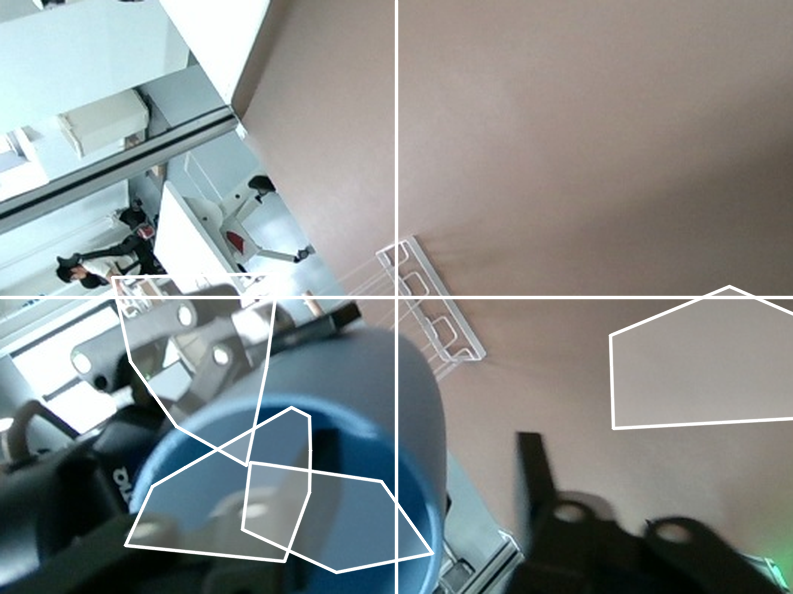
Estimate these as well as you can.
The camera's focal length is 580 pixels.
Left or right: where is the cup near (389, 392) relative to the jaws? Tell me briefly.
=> Left.
